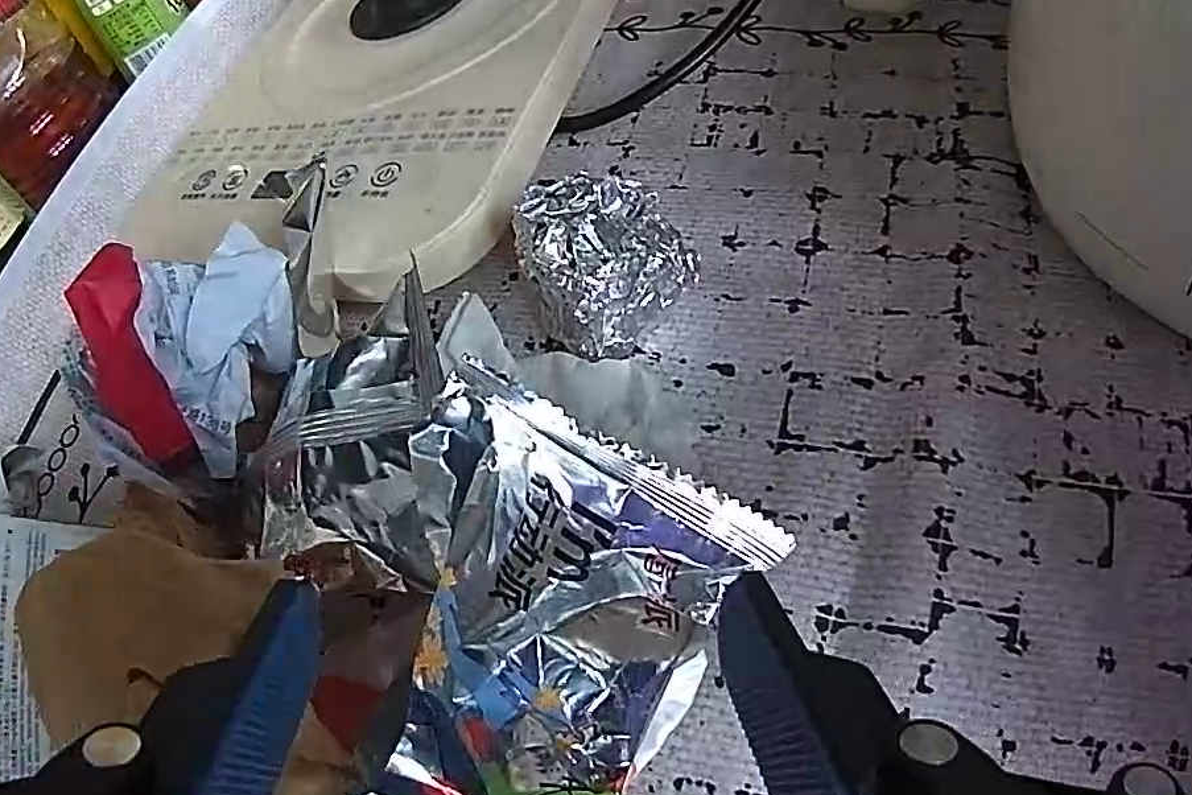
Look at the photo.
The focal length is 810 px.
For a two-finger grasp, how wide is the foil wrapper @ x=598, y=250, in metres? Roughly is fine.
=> Just about 0.04 metres.
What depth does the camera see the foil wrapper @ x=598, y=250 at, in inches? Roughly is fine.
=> The camera is 8 inches from the foil wrapper @ x=598, y=250.
